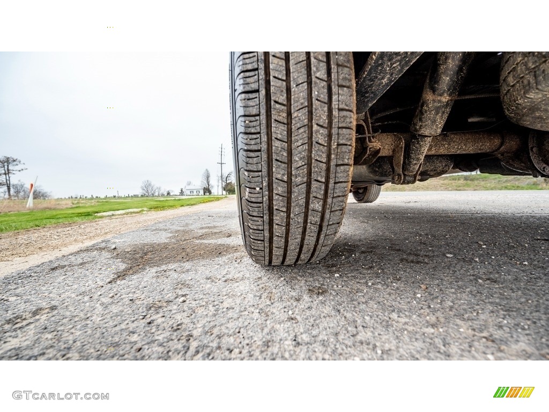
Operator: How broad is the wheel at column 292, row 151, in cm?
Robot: The width of the wheel at column 292, row 151 is 27 centimetres.
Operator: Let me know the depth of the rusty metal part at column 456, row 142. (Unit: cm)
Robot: The rusty metal part at column 456, row 142 lies at roughly 88 centimetres from the camera.
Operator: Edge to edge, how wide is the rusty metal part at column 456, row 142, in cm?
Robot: The estimated width of the rusty metal part at column 456, row 142 is 7 centimetres.
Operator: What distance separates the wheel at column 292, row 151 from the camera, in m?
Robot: From the lens, the wheel at column 292, row 151 is about 0.58 metres away.
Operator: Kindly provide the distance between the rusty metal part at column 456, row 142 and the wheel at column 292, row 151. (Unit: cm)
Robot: In the real scene, the rusty metal part at column 456, row 142 and the wheel at column 292, row 151 are separated by 66 centimetres, point to point.
